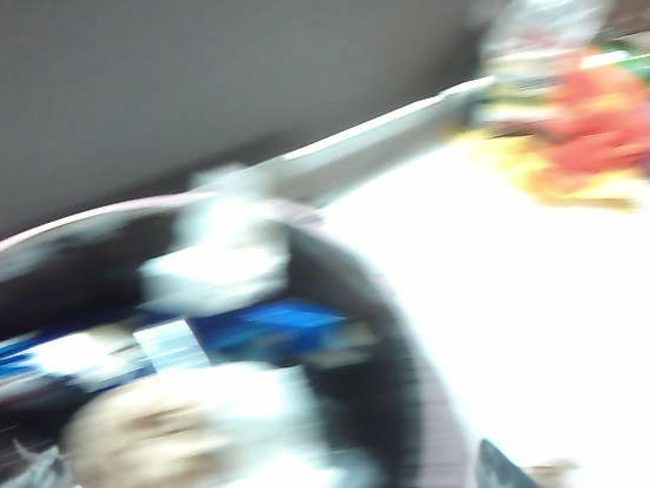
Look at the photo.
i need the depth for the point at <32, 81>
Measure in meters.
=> about 0.477 meters
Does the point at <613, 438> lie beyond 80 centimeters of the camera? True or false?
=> false
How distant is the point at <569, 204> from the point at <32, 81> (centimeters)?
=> about 64.3 centimeters
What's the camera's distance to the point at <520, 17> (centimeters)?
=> about 75.8 centimeters
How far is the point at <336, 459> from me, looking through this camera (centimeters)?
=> about 22.6 centimeters
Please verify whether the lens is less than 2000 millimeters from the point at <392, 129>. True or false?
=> true
